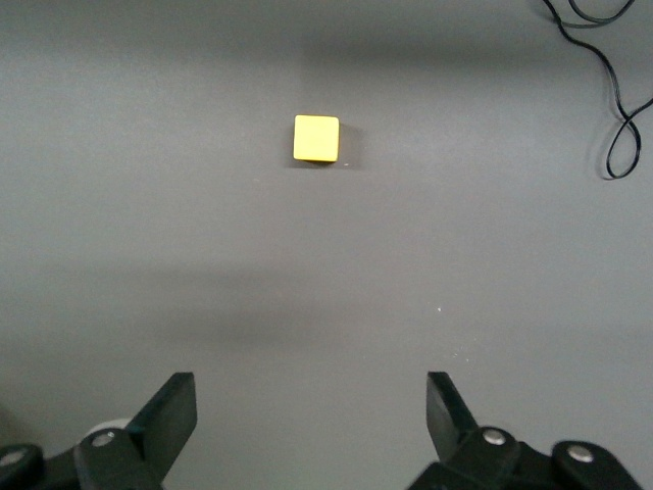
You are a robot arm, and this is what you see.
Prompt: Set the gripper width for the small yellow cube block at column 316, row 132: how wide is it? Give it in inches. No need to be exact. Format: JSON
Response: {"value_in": 2}

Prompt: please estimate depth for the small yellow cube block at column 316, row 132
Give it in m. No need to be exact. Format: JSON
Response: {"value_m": 0.46}

